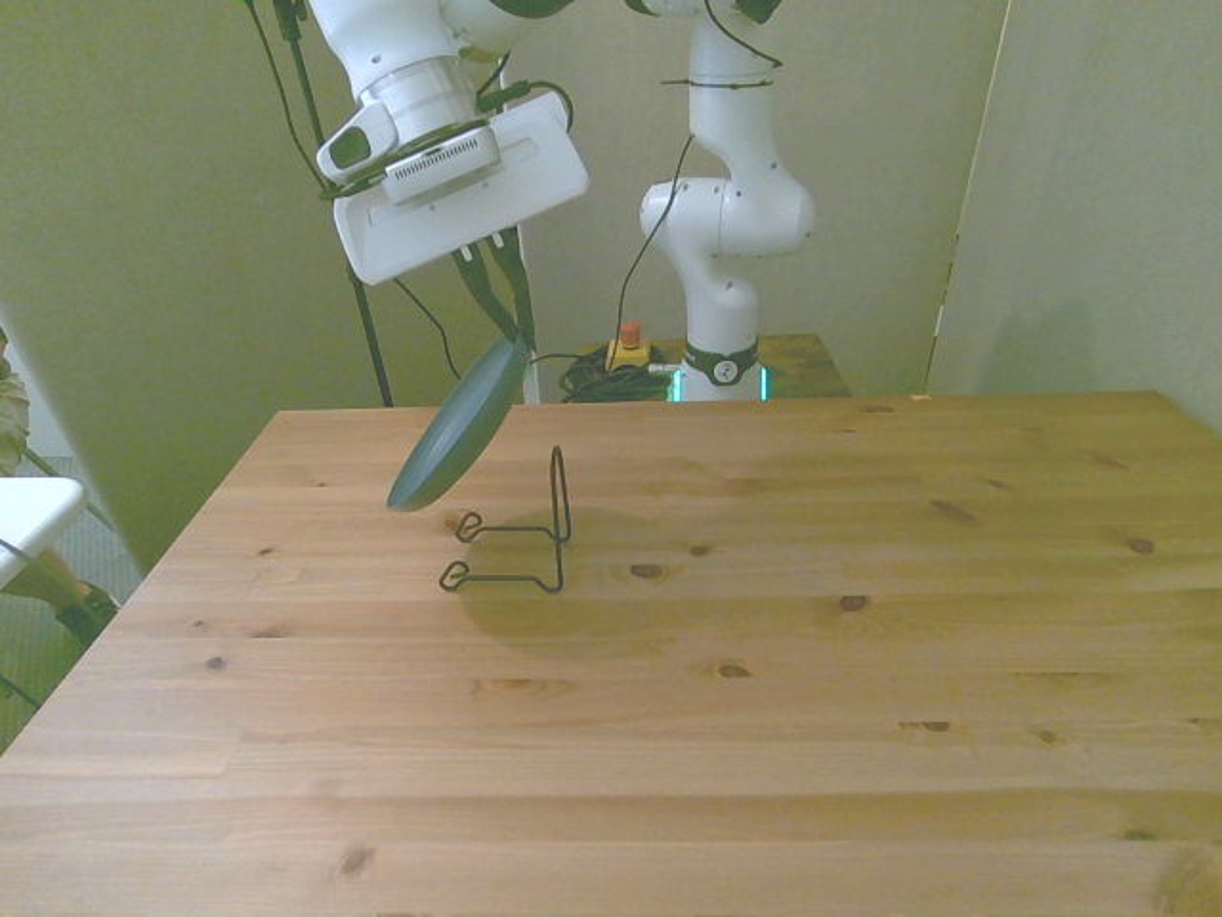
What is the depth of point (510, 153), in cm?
57.5
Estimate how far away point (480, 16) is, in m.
0.557
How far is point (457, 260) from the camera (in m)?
0.598
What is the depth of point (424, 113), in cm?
53.7
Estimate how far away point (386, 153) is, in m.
0.550
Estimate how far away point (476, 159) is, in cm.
57.4
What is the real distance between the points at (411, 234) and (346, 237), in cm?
4.9
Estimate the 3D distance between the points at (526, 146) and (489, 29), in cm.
9.1
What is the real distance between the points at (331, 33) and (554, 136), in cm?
17.2
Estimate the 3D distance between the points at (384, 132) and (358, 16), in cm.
7.5
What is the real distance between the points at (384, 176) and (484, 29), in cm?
13.7
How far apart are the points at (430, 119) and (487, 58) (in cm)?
11.6
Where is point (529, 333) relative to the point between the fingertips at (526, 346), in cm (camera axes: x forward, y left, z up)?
-1.4, -0.5, 0.9
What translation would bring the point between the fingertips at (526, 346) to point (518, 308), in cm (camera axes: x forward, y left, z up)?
-2.0, 0.4, 2.8
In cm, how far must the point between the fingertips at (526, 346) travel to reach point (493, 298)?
4.9
